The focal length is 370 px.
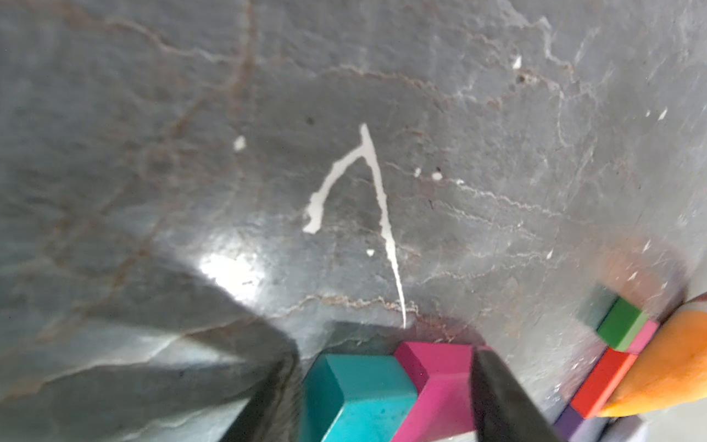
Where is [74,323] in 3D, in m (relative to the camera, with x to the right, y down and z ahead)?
(-0.046, 0.015, 0.068)

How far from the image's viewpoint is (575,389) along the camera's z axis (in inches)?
11.55

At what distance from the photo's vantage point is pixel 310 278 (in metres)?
0.089

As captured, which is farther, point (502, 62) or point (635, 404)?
point (635, 404)

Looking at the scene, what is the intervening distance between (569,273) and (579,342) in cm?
9.1

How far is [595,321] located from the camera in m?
0.236

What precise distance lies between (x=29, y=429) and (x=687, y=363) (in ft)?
1.511

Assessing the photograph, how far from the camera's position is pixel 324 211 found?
81 millimetres

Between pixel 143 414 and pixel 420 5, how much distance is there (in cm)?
9.6

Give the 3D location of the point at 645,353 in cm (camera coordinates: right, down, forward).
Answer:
(29.3, 12.3, 36.3)

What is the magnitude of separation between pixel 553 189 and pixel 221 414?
0.394 feet

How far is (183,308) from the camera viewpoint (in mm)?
77

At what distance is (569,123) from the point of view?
4.43 inches

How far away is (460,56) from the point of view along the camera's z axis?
7.8 cm

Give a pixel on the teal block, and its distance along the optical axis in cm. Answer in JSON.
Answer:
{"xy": [356, 416], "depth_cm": 9.8}

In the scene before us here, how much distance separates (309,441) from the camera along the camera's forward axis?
0.323ft

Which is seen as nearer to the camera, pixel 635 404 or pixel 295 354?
pixel 295 354

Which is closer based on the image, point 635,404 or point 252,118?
point 252,118
